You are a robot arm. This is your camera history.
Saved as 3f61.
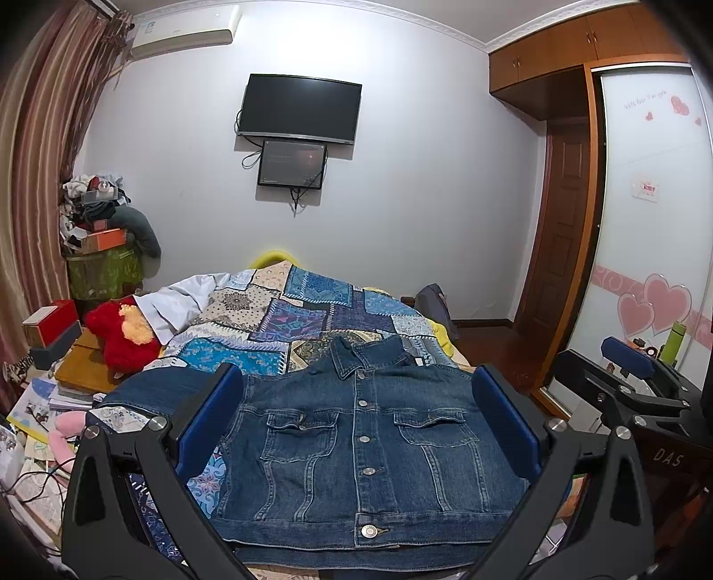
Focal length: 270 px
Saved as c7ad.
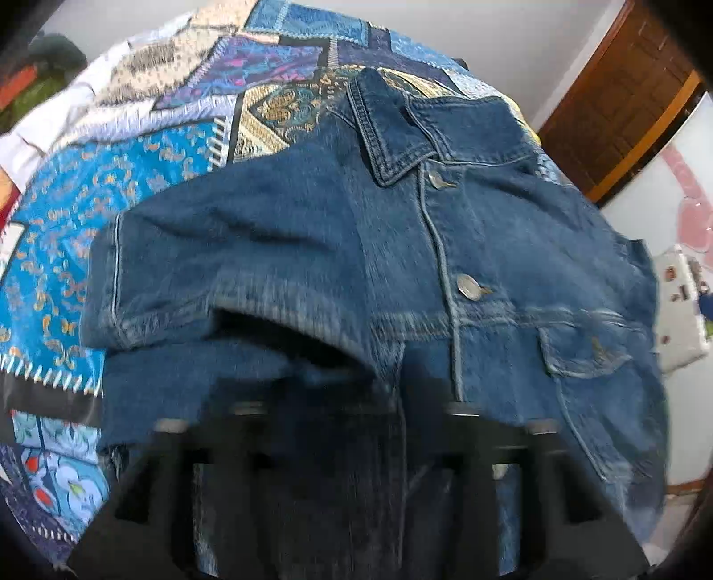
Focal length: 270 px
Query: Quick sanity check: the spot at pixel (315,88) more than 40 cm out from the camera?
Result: No.
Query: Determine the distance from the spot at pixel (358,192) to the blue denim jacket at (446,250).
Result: 6.3 cm.
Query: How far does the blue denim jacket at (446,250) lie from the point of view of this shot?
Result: 14.5 cm.
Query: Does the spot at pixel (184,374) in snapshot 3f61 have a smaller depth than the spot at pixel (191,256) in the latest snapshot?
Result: No.
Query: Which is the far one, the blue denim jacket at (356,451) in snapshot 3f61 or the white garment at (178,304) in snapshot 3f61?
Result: The white garment.
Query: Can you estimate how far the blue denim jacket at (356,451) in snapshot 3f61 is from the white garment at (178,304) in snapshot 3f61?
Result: 74.7 cm.
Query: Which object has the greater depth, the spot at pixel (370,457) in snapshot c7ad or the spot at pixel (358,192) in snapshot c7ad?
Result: The spot at pixel (358,192) in snapshot c7ad.
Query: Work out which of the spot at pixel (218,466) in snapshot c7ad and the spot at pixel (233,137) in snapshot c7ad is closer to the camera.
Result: The spot at pixel (218,466) in snapshot c7ad.
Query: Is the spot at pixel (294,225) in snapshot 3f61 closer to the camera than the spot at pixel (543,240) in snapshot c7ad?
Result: No.
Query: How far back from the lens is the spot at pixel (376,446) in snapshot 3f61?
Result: 36.2 cm.
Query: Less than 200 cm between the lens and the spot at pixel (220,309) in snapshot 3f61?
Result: Yes.
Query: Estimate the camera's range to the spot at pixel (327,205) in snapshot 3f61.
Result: 176.0 cm.
